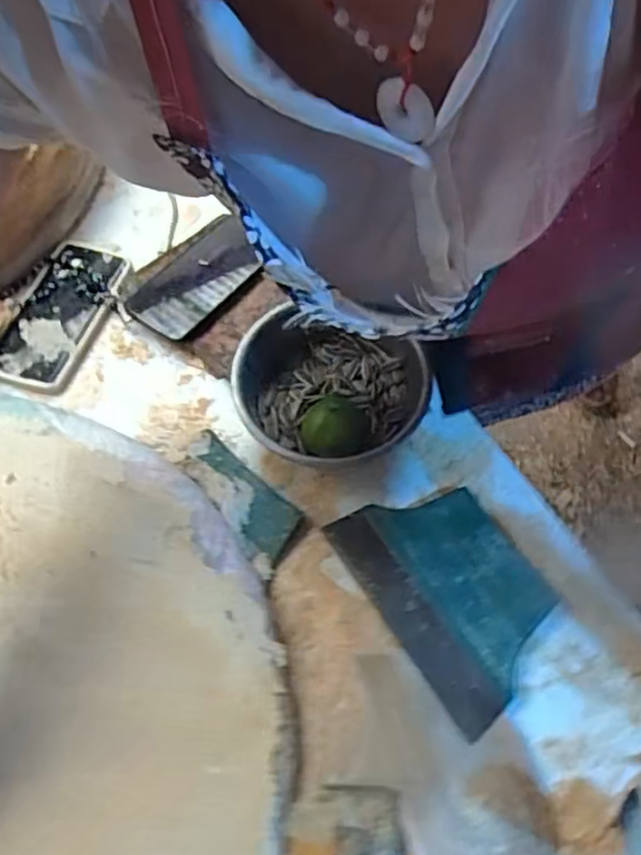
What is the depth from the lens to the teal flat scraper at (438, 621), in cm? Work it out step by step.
Opposite edges: (344, 516), (490, 727)
Actual span across the line of sight ≈ 20.6 cm
Span in pixels = √((490 − 344)² + (727 − 516)²) = 257 px
Focal length ≈ 700 px
Depth = focal length × actual span / span in pixels = 700 × 20.6 / 257 = 56.1 cm
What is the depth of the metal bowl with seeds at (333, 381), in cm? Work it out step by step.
Opposite edges: (230, 383), (432, 383)
Actual span across the line of sight ≈ 17.9 cm
Span in pixels = 432 − 230 = 202 px
Depth = focal length × actual span / span in pixels = 700 × 17.9 / 202 = 62.0 cm
